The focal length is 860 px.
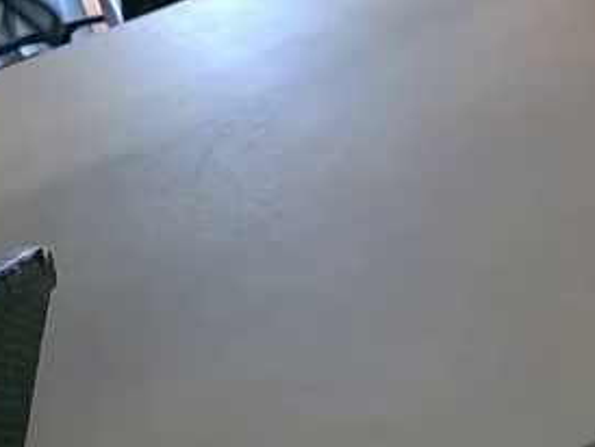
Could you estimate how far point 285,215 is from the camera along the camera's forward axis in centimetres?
32.4

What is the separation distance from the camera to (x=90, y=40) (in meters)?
0.669

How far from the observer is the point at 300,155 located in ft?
1.203

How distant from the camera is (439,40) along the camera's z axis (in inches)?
17.36

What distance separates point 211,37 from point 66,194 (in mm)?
211

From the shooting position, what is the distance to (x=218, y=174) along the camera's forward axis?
1.228 ft

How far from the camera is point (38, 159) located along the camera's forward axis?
458 millimetres

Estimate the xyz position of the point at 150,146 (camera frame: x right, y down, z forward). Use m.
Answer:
(-0.073, -0.038, 0.427)

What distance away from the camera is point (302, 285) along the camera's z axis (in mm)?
276

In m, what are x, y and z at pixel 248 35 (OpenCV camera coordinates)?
(-0.032, -0.122, 0.554)

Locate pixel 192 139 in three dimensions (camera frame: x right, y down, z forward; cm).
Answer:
(-5.1, -4.1, 41.8)

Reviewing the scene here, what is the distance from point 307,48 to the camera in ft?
1.616

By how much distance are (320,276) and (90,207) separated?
0.146 meters

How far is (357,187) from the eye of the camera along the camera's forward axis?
12.88 inches
